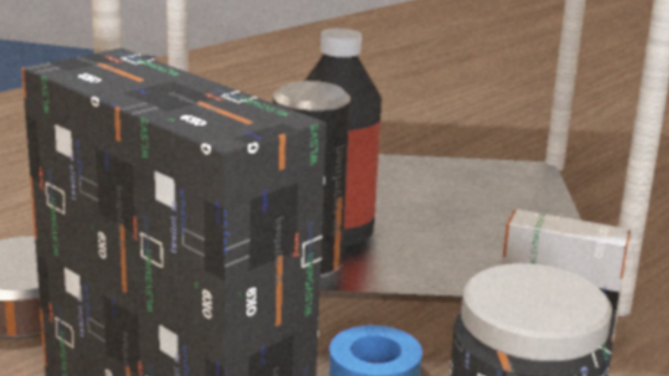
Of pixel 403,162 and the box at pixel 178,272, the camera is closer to the box at pixel 178,272.
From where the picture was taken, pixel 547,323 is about 46.2cm away.
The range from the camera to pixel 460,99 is 116.2cm.
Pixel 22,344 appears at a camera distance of 67.2cm.
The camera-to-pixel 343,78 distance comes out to 76.1cm.
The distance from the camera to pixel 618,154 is 102.1cm.
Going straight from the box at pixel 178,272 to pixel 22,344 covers 22.8cm.
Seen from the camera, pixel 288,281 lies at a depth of 49.9cm.
